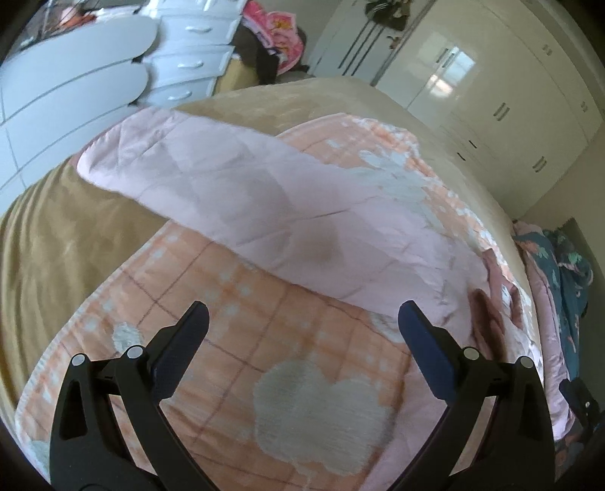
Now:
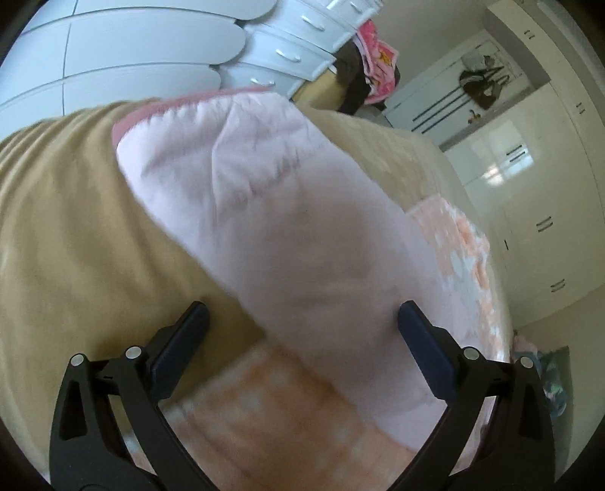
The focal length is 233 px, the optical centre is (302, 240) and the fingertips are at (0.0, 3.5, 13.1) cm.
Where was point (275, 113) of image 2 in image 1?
[147, 118]
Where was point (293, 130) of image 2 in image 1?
[163, 121]
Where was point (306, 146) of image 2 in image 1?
[167, 126]
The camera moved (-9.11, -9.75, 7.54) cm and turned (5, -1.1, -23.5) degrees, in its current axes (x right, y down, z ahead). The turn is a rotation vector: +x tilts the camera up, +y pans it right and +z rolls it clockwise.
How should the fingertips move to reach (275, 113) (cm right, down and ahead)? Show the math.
In image 1: (147, 118)
Lens distortion: too large to triangulate
Depth by eye ~ 14.1 cm
Right of the camera ~ -1.8 cm
Down from the camera ~ -8.6 cm
From the fingertips = (right, down, depth) - fingertips = (-1.8, -8.6, 14.1) - (0.0, 3.5, 13.1) = (-1.8, -12.1, 1.0) cm
Between the fingers? no
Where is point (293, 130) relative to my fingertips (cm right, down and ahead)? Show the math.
In image 1: (163, 121)
Lens distortion: too large to triangulate
Depth by eye ~ 15.2 cm
Right of the camera ~ -0.6 cm
Down from the camera ~ -7.8 cm
From the fingertips = (right, down, depth) - fingertips = (-0.6, -7.8, 15.2) - (0.0, 3.5, 13.1) = (-0.6, -11.3, 2.1) cm
Between the fingers? no
